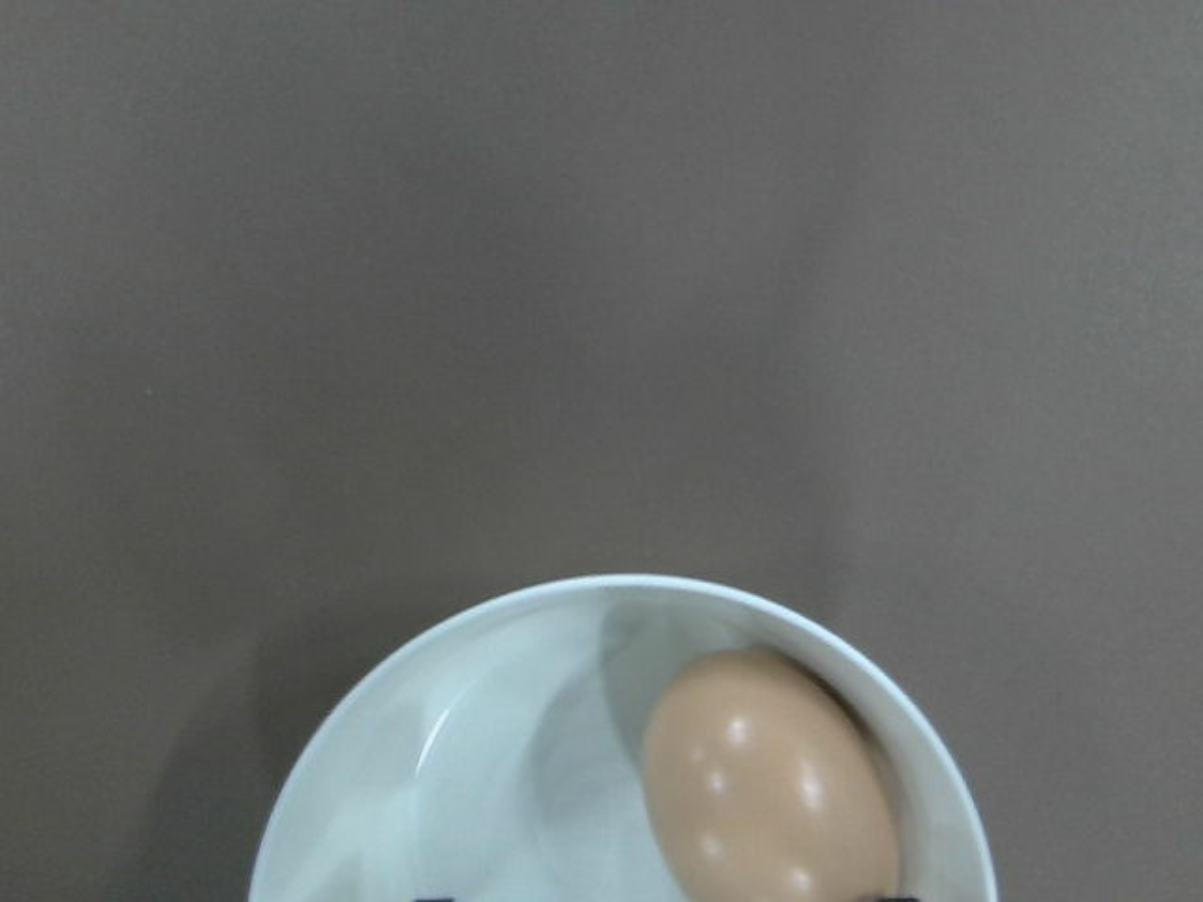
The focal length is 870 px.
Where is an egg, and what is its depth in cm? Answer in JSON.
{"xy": [765, 797], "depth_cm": 14.6}
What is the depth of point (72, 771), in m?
0.180
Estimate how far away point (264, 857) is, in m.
0.138
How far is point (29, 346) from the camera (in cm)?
17.9
